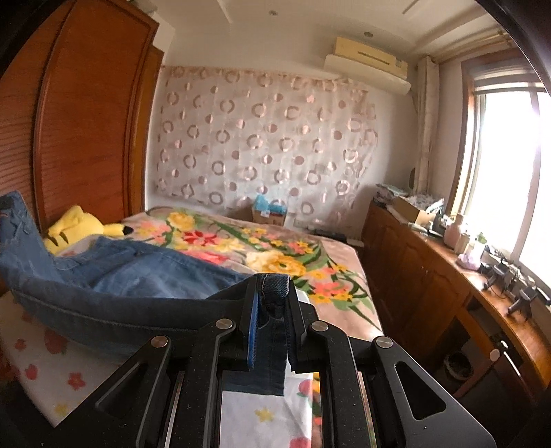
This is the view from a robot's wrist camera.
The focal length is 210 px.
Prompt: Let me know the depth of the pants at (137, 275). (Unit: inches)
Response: The pants at (137, 275) sits about 15.1 inches away.

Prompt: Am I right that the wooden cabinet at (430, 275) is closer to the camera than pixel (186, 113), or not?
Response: yes

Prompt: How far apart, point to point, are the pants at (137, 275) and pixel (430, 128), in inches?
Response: About 89.6 inches.

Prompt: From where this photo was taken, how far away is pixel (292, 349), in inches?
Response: Looks like 2.8 inches.

